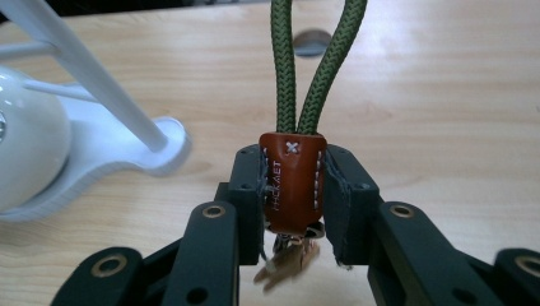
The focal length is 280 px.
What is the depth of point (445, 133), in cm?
23.4
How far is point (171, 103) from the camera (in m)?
0.310
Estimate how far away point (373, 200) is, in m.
0.069
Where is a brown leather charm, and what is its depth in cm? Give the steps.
Location: (293, 151)
Opposite edges: (287, 233), (293, 134)
Apparent size = √((293 − 287)² + (233 − 134)²) = 99 px
Actual size ≈ 3.0 cm
Distance = focal length × actual size ÷ apparent size = 280 × 3.0 ÷ 99 = 8.5 cm
